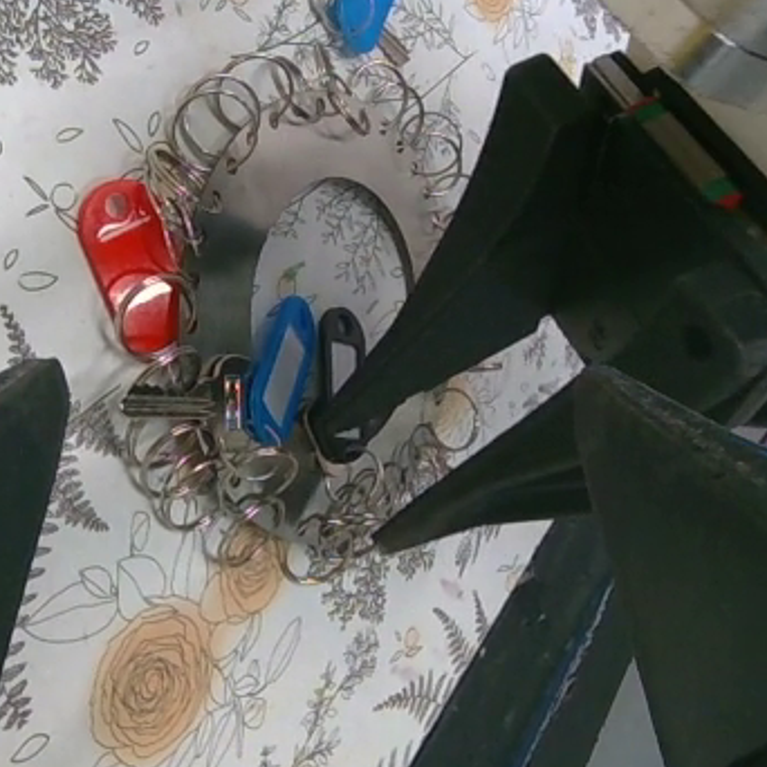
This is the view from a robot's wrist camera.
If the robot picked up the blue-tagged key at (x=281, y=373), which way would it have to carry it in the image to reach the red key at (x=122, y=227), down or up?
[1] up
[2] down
1
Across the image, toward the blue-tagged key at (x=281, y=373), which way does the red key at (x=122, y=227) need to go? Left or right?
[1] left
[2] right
2
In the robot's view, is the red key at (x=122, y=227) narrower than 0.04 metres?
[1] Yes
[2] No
1
